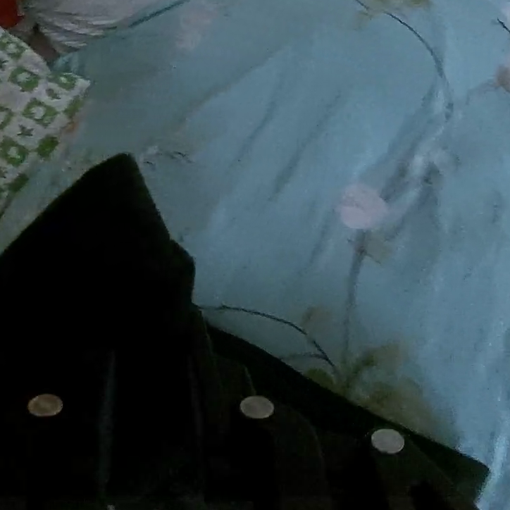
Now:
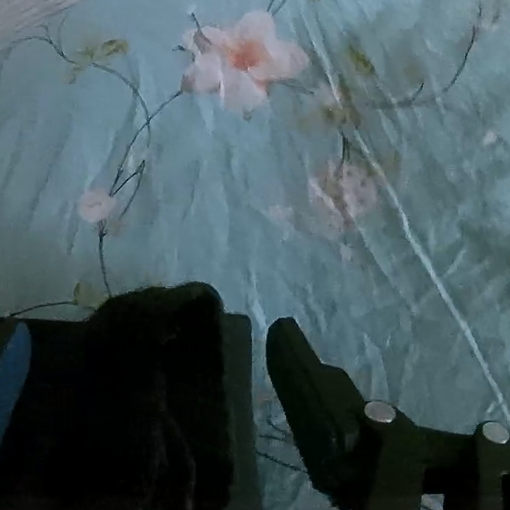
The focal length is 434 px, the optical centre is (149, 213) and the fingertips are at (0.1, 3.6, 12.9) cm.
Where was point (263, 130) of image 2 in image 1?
out of view
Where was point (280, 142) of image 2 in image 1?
out of view
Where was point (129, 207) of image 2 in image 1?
[403, 228]
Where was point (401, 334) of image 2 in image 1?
out of view
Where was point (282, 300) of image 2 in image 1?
out of view
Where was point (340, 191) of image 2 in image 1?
out of view
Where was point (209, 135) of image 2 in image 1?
out of view
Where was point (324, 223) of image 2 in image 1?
out of view
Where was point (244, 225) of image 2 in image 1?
out of view
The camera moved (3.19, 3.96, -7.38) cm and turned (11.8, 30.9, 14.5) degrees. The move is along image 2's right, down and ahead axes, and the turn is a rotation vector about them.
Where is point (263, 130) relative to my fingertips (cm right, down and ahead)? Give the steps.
Same point in image 1: out of view, so can't triangulate
Depth: about 30.1 cm
Right of the camera: about 8.2 cm
Down from the camera: about -6.0 cm
Offset = (right, down, depth) - fingertips = (8.2, -6.0, 30.1) - (0.1, 3.6, 12.9) = (8.1, -9.6, 17.2) cm
Between the fingers? no
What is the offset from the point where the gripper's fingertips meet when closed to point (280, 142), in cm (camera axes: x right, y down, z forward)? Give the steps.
Same point in image 1: out of view, so can't triangulate
Depth: about 29.0 cm
Right of the camera: about 9.2 cm
Down from the camera: about -5.0 cm
Offset = (right, down, depth) - fingertips = (9.2, -5.0, 29.0) - (0.1, 3.6, 12.9) = (9.1, -8.6, 16.1) cm
Between the fingers? no
